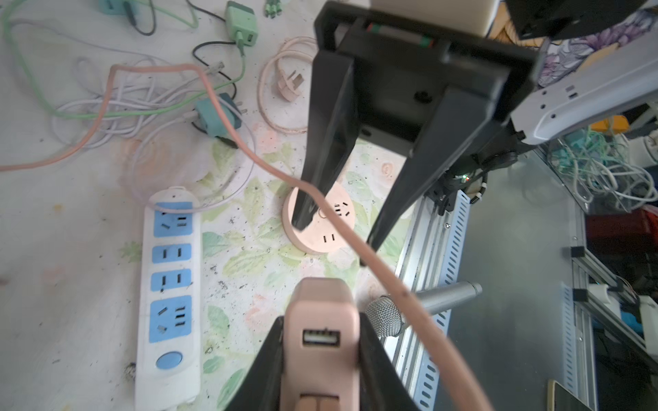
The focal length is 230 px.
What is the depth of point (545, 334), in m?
0.488
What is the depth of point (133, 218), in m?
0.252
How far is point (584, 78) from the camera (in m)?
0.287
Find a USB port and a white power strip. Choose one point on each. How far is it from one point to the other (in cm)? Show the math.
USB port: at (320, 338), depth: about 7.6 cm
White power strip: at (170, 271), depth: about 23.0 cm
Difference across the image: about 15.1 cm
Depth difference = 23.0 - 7.6 = 15.4 cm
Total distance = sqrt(difference across the image^2 + depth difference^2) = sqrt(15.1^2 + 15.4^2) = 21.6 cm
